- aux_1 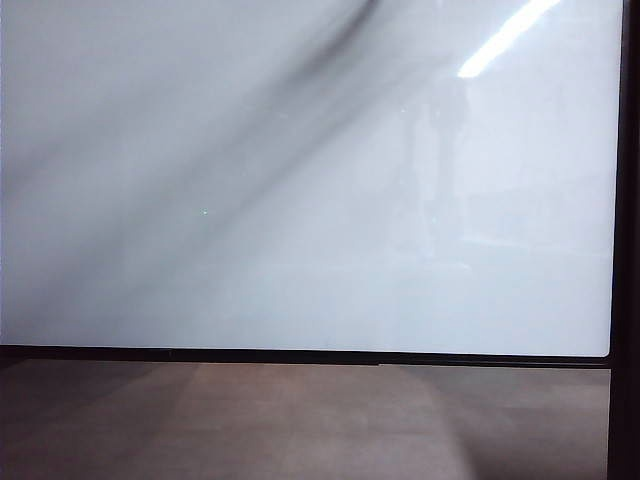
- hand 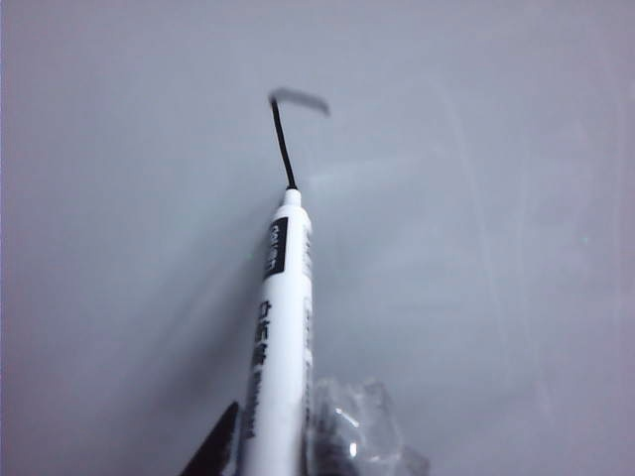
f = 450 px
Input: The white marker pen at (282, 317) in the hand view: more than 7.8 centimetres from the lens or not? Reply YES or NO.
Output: YES
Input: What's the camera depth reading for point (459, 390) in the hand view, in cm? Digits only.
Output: 19.0
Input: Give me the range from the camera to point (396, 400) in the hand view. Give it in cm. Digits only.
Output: 19.8
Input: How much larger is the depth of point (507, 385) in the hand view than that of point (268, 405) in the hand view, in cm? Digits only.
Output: 8.6
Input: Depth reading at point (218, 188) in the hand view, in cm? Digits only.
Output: 18.2
